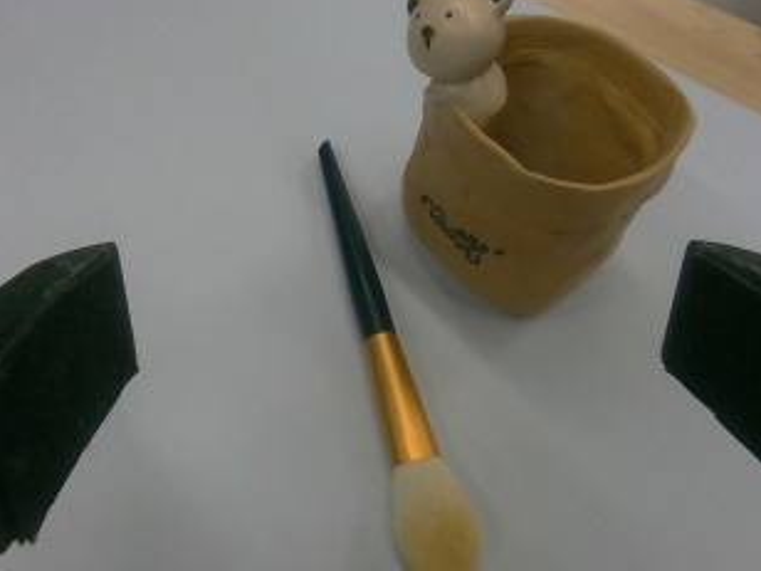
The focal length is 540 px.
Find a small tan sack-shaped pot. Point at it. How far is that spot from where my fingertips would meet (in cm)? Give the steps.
Where the fingertips would meet: at (402, 305), depth: about 11.2 cm
Small tan sack-shaped pot: at (529, 189), depth: about 14.9 cm
Ahead = object depth - fingertip depth = 14.9 - 11.2 = 3.7 cm
Right of the fingertips: about 3.8 cm
Down from the fingertips: about -3.0 cm
Total distance = sqrt(ahead^2 + right^2 + down^2) = sqrt(3.7^2 + 3.8^2 + (-3.0)^2) = 6.1 cm
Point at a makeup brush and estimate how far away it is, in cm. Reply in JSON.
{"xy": [438, 537], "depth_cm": 15.4}
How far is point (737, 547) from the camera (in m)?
0.162
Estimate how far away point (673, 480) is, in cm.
17.2
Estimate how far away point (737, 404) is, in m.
0.075
